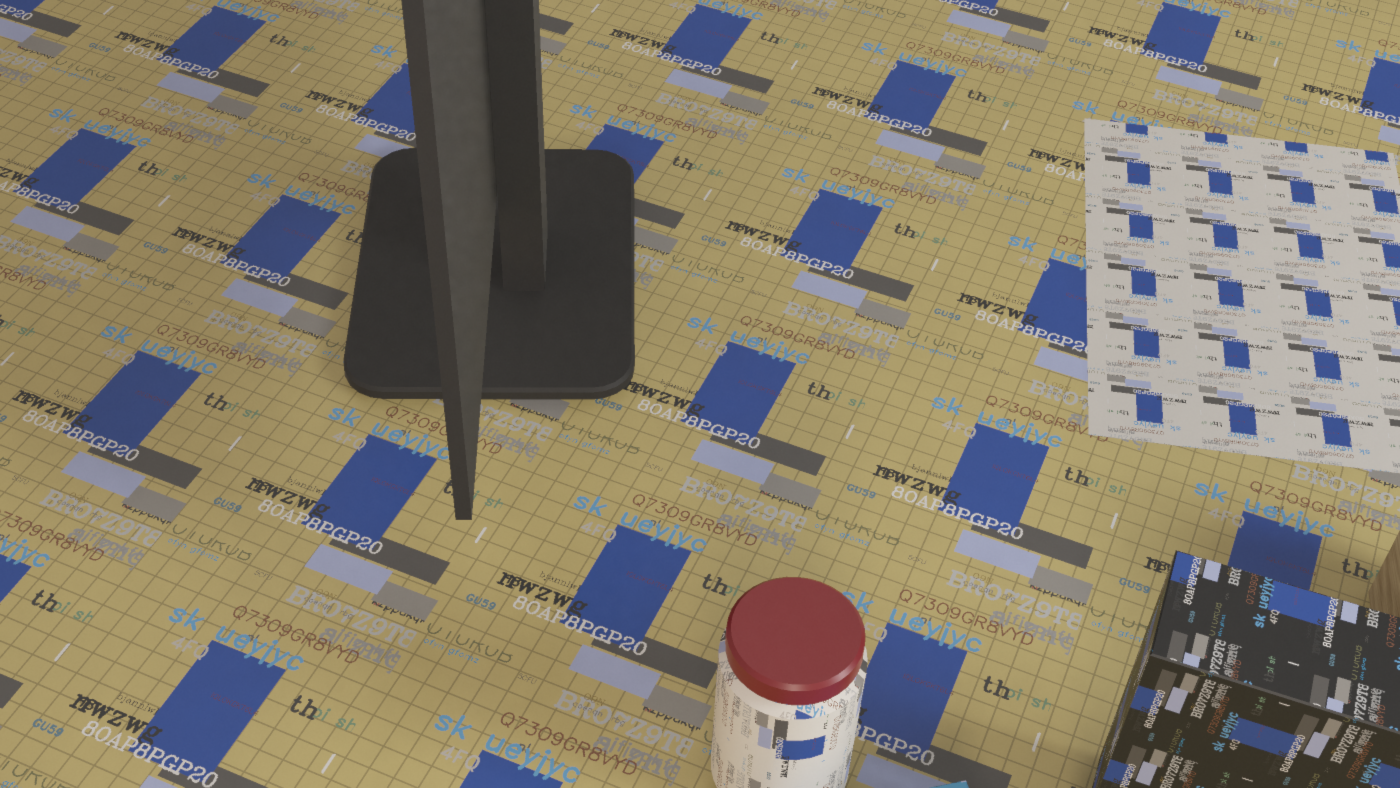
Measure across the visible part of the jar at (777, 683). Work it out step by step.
Actual size ≈ 6.5 cm
Edges: (716, 679), (862, 689)
Size in the image = sqrt((862 - 716)^2 + (689 - 679)^2) = 146 px
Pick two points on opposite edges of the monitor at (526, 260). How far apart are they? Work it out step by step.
Actual size ≈ 16.9 cm
Edges: (358, 260), (633, 260)
Size in the image = 633 - 358 = 275 px
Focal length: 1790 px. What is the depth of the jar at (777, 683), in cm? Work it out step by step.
Depth = focal length * actual size / size in the image = 1790 * 6.5 / 146 = 79.7 cm
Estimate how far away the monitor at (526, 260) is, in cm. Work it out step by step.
Depth = focal length * actual size / size in the image = 1790 * 16.9 / 275 = 110.0 cm
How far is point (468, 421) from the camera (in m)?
0.859
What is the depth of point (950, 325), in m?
1.092
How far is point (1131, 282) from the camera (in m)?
1.123
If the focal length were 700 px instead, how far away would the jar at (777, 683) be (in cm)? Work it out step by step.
Depth = focal length * actual size / size in the image = 700 * 6.5 / 146 = 31.2 cm
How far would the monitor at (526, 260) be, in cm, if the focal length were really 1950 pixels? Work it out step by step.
Depth = focal length * actual size / size in the image = 1950 * 16.9 / 275 = 119.8 cm
